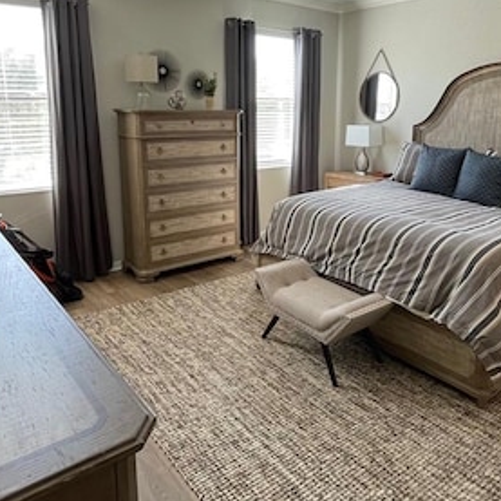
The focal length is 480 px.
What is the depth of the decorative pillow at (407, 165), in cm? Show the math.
Endpoints: (414, 142), (399, 182)
Actual size ≈ 37.9 cm
Size in pixels = √((414 − 399)² + (182 − 142)²) = 43 px
Distance = focal length × actual size ÷ size in pixels = 480 × 37.9 ÷ 43 = 423.1 cm
